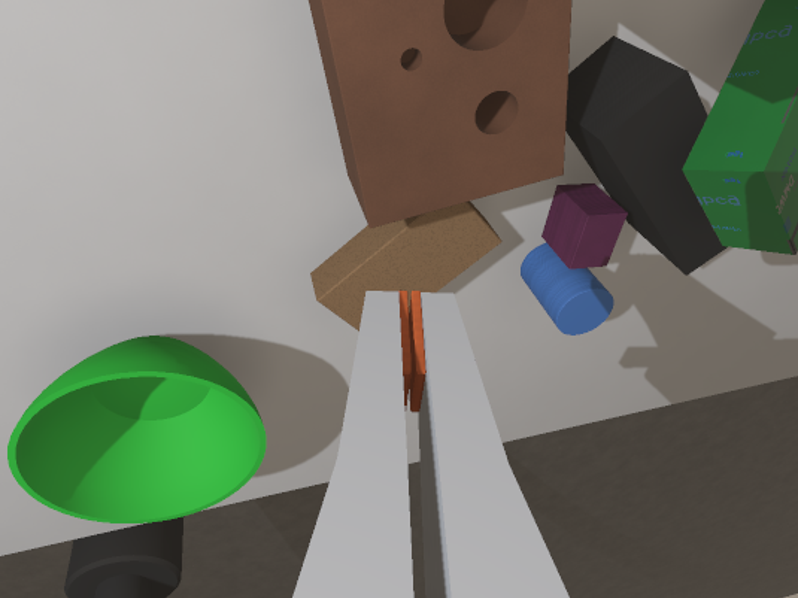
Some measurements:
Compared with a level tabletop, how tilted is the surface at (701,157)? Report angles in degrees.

90 deg

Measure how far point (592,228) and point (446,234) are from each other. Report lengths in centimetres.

8 centimeters

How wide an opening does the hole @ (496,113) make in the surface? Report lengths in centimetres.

2 centimeters

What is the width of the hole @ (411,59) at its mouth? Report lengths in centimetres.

1 centimeter

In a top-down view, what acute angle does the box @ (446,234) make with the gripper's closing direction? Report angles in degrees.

41 deg

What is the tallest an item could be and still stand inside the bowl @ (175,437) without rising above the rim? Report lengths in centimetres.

5 centimeters

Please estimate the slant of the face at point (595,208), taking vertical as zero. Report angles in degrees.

2 deg

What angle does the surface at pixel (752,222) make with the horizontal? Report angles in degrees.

58 deg

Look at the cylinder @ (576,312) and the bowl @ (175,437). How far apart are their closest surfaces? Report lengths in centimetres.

18 centimeters

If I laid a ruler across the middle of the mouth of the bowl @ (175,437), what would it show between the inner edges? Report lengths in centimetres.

13 centimeters

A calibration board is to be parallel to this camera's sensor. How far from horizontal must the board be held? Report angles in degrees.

43 deg

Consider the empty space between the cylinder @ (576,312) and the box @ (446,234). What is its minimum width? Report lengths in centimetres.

5 centimeters

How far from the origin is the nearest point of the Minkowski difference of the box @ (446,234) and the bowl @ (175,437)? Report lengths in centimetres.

6 centimeters

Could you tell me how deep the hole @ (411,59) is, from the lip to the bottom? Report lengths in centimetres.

1 centimeter

